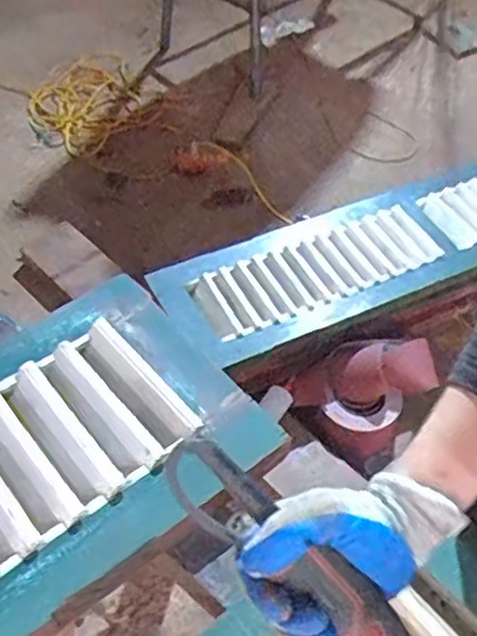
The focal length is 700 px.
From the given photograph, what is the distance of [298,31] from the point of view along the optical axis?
2408 millimetres

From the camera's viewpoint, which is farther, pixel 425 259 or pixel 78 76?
pixel 78 76

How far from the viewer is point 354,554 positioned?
38.8cm

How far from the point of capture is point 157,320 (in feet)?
2.44

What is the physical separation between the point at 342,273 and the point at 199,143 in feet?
2.62

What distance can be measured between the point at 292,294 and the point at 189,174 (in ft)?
2.27

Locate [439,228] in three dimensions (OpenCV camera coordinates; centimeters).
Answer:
(45.7, -20.2, 160.4)

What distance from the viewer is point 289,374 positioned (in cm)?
144.6

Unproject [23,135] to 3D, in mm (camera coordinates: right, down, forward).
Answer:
(-687, -581, 2263)

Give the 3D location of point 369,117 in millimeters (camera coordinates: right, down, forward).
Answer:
(398, -605, 2158)

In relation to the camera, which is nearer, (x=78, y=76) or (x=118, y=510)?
(x=118, y=510)

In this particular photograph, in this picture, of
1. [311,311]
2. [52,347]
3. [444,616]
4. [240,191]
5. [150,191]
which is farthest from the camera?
[150,191]

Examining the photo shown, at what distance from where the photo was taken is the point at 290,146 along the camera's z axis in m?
2.24

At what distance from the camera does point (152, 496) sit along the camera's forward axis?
60.0 cm

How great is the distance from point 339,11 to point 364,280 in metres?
1.40

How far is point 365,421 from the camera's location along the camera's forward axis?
4.638 feet

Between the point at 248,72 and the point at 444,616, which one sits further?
the point at 248,72

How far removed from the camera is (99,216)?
6.847ft

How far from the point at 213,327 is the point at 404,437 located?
0.49 metres

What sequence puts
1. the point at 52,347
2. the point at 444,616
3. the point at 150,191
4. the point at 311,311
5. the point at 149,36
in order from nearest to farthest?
the point at 444,616, the point at 52,347, the point at 311,311, the point at 150,191, the point at 149,36

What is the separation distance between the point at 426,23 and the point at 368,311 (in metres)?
1.50

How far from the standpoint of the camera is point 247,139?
7.081 ft

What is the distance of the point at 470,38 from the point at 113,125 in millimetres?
1295
